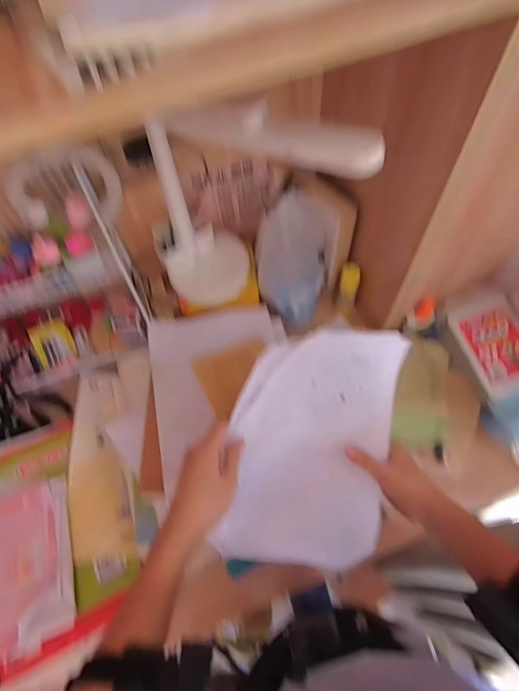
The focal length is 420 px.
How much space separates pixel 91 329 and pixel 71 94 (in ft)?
1.833

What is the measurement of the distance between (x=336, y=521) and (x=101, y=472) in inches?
13.21

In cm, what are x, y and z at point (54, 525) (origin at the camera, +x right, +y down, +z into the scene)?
(-27.0, 23.7, 54.9)

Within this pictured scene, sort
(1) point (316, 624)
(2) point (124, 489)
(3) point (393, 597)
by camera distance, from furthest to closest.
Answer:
(3) point (393, 597) → (2) point (124, 489) → (1) point (316, 624)

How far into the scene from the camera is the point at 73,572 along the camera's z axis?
0.532 metres

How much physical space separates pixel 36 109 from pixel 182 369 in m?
0.434

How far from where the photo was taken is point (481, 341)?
619mm

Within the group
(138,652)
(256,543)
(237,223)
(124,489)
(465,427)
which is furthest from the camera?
(237,223)

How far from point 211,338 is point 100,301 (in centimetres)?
25.2

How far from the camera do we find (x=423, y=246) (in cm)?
51.8

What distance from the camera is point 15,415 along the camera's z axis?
2.231 feet

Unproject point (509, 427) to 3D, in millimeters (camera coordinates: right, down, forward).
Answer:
(368, 121, 614)

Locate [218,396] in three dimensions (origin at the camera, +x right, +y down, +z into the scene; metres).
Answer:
(-0.060, 0.075, 0.614)

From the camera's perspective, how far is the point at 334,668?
357 mm

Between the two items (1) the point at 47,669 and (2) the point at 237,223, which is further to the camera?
(2) the point at 237,223

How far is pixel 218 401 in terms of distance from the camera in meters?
0.609

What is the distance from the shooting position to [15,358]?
712 millimetres

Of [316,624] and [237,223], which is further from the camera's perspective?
[237,223]

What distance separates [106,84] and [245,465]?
401 millimetres

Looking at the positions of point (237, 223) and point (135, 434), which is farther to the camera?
point (237, 223)

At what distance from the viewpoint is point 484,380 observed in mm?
603

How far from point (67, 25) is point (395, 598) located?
4.551ft

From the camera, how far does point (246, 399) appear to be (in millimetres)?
446
